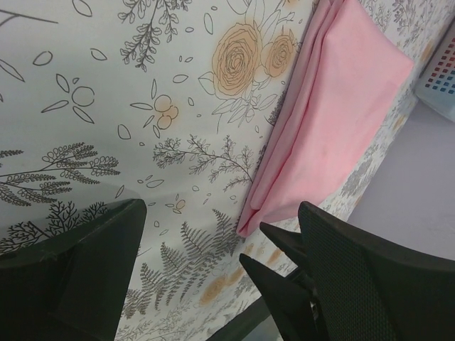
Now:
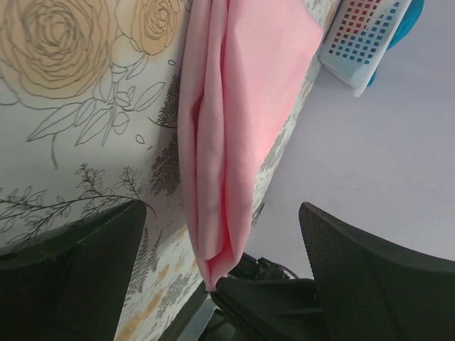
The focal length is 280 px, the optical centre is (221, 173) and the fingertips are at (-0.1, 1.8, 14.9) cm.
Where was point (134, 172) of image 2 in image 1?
[249, 151]
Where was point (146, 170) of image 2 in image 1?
[256, 152]
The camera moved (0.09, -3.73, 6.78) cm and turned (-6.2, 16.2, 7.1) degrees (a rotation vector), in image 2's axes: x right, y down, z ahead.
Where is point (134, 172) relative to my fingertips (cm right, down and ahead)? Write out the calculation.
In image 1: (249, 151)
Lens distortion: small
Without the rotation = (249, 151) rotated by (6.2, -16.2, -7.1) degrees = (164, 121)
Parallax in y = 121 - 172 = -51 px
Pixels from centre = 121 - 173 = -52 px
Depth = (focal length * move down - pixels from centre * move ahead) / parallax = (280 * (-3.73) - (-52) * 6.78) / (-51) = (-1044.4 - (-352.56)) / (-51) = -691.84 / (-51) = 13.6 cm
Right of the camera = (x - centre x) * depth / focal length = (134 - 221) * 13.6 / 280 = -4.2 cm
Down from the camera = (y - centre y) * depth / focal length = (172 - 173) * 13.6 / 280 = 0.0 cm
From the fingertips = (right, down, depth) - fingertips = (-4.2, 0.0, 13.6) - (-0.1, 1.8, 14.9) = (-4.1, -1.8, -1.3) cm
Between the fingers? no
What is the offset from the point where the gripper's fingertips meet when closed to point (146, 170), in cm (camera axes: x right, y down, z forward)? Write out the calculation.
In image 1: (256, 152)
Lens distortion: small
Without the rotation = (256, 152) rotated by (6.2, -16.2, -7.1) degrees = (171, 122)
Parallax in y = 122 - 170 = -48 px
Pixels from centre = 122 - 173 = -51 px
Depth = (focal length * move down - pixels from centre * move ahead) / parallax = (280 * (-3.73) - (-51) * 6.78) / (-48) = (-1044.4 - (-345.78)) / (-48) = -698.62 / (-48) = 14.6 cm
Right of the camera = (x - centre x) * depth / focal length = (146 - 221) * 14.6 / 280 = -3.9 cm
Down from the camera = (y - centre y) * depth / focal length = (170 - 173) * 14.6 / 280 = -0.2 cm
From the fingertips = (right, down, depth) - fingertips = (-3.9, -0.2, 14.6) - (-0.1, 1.8, 14.9) = (-3.8, -2.0, -0.3) cm
Between the fingers? maybe
